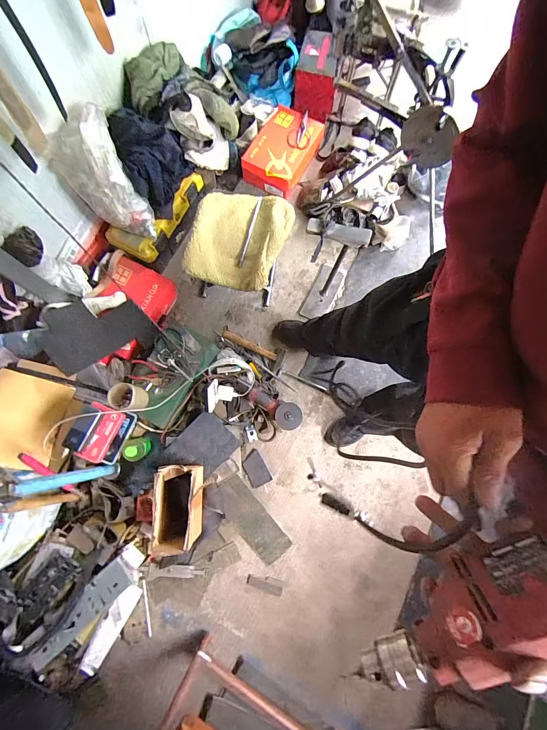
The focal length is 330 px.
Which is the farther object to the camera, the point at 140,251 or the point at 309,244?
the point at 309,244

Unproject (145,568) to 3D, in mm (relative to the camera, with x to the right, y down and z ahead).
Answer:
(-384, 607, 982)

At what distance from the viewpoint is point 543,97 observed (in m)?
0.22

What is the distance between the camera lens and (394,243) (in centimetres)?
126.5

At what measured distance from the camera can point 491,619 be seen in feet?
0.75

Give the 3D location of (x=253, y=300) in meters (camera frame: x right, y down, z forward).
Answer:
(-0.076, -0.247, 1.263)

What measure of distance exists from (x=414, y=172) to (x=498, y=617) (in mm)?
1306

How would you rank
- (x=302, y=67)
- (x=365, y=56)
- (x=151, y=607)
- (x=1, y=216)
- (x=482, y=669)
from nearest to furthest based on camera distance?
1. (x=482, y=669)
2. (x=1, y=216)
3. (x=365, y=56)
4. (x=151, y=607)
5. (x=302, y=67)

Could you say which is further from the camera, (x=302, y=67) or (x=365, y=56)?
(x=302, y=67)

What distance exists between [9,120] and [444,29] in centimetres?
157.6

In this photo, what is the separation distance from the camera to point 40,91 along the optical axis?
72.3 cm

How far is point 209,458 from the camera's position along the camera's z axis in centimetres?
106.1

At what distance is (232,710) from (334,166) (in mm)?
1832

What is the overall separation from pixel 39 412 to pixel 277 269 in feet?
3.03

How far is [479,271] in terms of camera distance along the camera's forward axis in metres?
0.28

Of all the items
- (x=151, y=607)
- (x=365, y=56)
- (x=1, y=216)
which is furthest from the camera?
(x=151, y=607)

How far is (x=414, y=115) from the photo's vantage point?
0.86 meters

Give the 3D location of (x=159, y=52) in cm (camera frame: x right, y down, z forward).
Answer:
(-30.0, -82.2, 86.7)

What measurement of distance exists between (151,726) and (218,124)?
1.80m

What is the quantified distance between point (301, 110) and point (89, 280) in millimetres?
983

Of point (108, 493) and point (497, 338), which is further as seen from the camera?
point (108, 493)

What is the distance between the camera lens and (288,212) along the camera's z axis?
1090mm

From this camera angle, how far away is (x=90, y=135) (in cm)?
79.9
